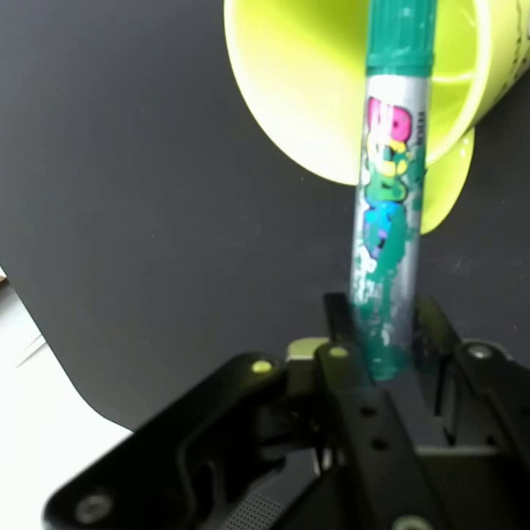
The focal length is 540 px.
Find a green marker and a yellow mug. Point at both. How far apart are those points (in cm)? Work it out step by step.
Green marker: pixel (400, 41), depth ≈ 13.5 cm
Yellow mug: pixel (296, 39), depth ≈ 20.1 cm
Offset across the image ≈ 3.8 cm
Depth offset = 20.1 − 13.5 = 6.6 cm
Distance = √(offset across the image² + depth offset²) = √(3.8² + 6.6²) = 7.6 cm
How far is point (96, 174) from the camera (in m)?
0.461
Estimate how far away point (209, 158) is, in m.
0.363
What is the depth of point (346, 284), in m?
0.350
